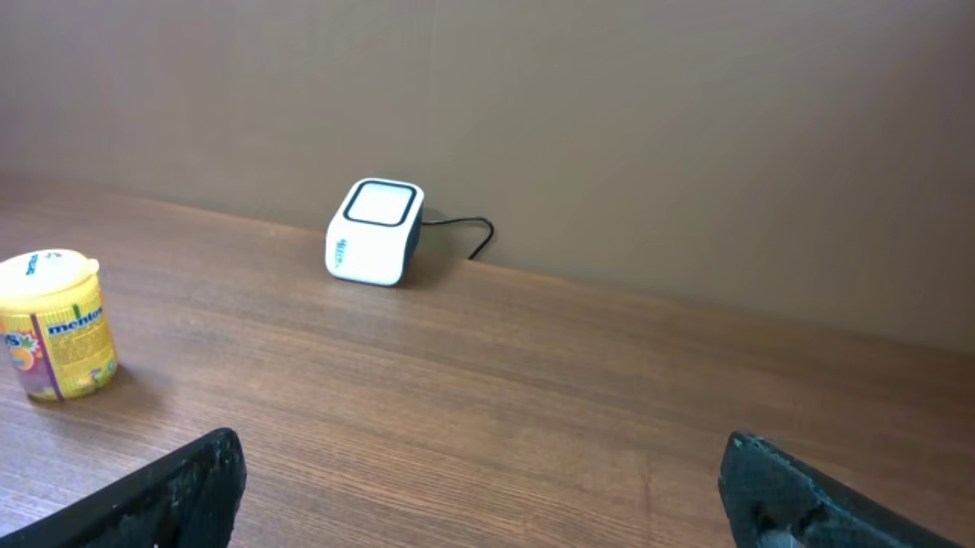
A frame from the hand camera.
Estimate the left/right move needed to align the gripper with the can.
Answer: left by 28.1 centimetres
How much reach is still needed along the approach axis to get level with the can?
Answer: 20.1 centimetres
